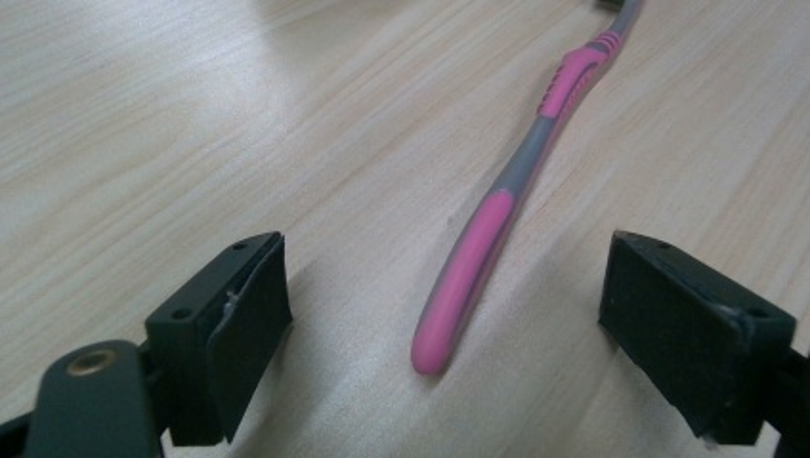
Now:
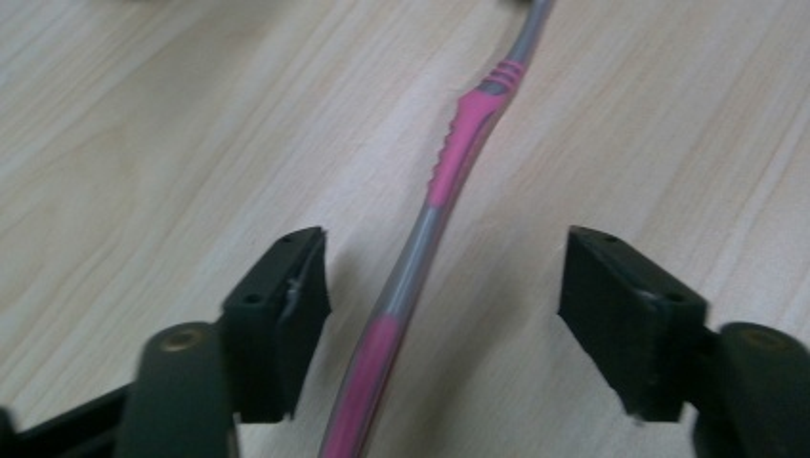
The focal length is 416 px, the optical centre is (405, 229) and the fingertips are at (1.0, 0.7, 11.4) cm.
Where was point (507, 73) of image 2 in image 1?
[608, 39]
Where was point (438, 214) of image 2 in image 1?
[549, 129]
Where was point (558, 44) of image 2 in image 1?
[645, 40]
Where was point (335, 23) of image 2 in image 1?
[455, 10]
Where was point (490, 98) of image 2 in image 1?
[594, 52]
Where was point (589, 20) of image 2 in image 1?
[671, 27]
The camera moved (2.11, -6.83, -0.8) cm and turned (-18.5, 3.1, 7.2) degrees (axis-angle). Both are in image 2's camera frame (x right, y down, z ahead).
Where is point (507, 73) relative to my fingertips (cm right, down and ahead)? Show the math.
In image 1: (608, 39)
Lens distortion: small
Without the rotation = (608, 39) rotated by (18.5, -3.1, -7.2) degrees = (587, -182)
Parallax in y = -182 - 73 = -255 px
Pixels from centre = -182 - 229 = -411 px
Depth = (focal length * move down - pixels from centre * move ahead) / parallax = (416 * (-6.83) - (-411) * (-0.8)) / (-255) = (-2841.28 - 328.8) / (-255) = -3170.08 / (-255) = 12.4 cm
Right of the camera = (x - centre x) * depth / focal length = (507 - 405) * 12.4 / 416 = 3.0 cm
Down from the camera = (y - centre y) * depth / focal length = (73 - 229) * 12.4 / 416 = -4.7 cm
From the fingertips = (right, down, depth) - fingertips = (3.0, -4.7, 12.4) - (1.0, 0.7, 11.4) = (2.0, -5.4, 1.0) cm
Would the fingertips close on that exact spot? no
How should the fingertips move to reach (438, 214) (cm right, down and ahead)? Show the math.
In image 1: (549, 129)
Lens distortion: small
Without the rotation = (549, 129) rotated by (18.5, -3.1, -7.2) degrees = (519, -47)
Parallax in y = -47 - 214 = -261 px
Pixels from centre = -47 - 229 = -276 px
Depth = (focal length * move down - pixels from centre * move ahead) / parallax = (416 * (-6.83) - (-276) * (-0.8)) / (-261) = (-2841.28 - 220.8) / (-261) = -3062.08 / (-261) = 11.7 cm
Right of the camera = (x - centre x) * depth / focal length = (438 - 405) * 11.7 / 416 = 0.9 cm
Down from the camera = (y - centre y) * depth / focal length = (214 - 229) * 11.7 / 416 = -0.4 cm
From the fingertips = (right, down, depth) - fingertips = (0.9, -0.4, 11.7) - (1.0, 0.7, 11.4) = (-0.1, -1.1, 0.3) cm
Would the fingertips close on that exact spot? maybe
